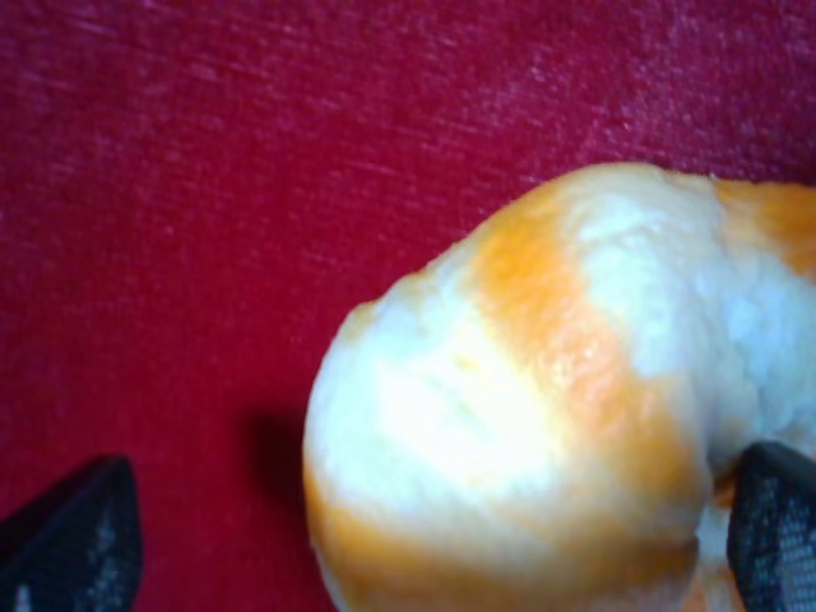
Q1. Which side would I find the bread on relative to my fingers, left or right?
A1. Right

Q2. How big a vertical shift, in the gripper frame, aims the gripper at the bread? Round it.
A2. 0.02 m up

